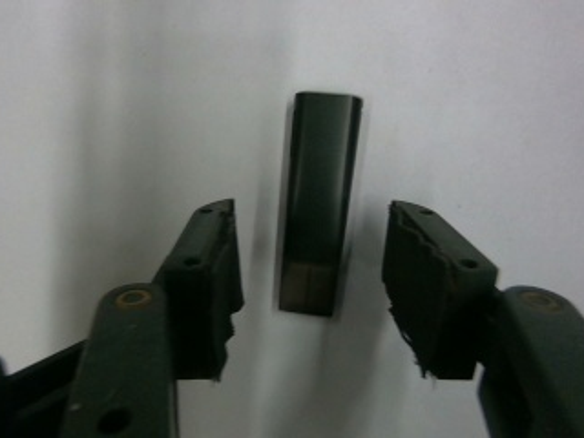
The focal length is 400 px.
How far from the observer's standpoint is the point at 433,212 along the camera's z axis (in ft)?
0.297

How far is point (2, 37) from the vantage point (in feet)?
0.383

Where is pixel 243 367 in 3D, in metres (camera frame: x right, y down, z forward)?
(-0.015, 0.046, 0.121)

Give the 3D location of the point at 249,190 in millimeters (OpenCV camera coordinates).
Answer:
(-13, -8, 117)

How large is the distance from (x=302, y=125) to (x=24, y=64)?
8.8cm

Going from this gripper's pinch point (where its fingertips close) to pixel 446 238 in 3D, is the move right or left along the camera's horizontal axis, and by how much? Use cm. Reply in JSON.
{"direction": "right", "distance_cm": 2.5}

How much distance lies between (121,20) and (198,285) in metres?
0.089

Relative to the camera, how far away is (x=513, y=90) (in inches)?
4.35

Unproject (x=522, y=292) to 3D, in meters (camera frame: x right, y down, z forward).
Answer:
(0.040, 0.013, 0.070)

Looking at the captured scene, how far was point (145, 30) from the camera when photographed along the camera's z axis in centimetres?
11.4

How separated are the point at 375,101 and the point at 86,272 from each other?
0.333ft

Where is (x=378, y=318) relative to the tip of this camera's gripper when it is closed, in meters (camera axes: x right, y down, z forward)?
(0.021, 0.022, 0.004)

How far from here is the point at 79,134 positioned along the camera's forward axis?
11.8 cm

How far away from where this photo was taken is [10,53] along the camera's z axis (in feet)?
0.384

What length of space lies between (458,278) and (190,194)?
7.9cm

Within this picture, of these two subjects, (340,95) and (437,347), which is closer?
(437,347)

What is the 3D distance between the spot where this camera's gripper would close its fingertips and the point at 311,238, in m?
0.005

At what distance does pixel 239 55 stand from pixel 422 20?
51 mm

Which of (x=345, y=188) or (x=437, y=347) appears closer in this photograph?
(x=437, y=347)

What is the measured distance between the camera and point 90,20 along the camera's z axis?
0.115 metres

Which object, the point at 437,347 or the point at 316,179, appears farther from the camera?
the point at 316,179

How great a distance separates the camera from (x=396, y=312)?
92 mm

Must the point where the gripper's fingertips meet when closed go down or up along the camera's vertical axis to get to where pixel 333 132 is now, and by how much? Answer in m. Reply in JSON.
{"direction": "up", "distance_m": 0.031}

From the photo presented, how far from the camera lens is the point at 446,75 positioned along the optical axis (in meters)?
0.111
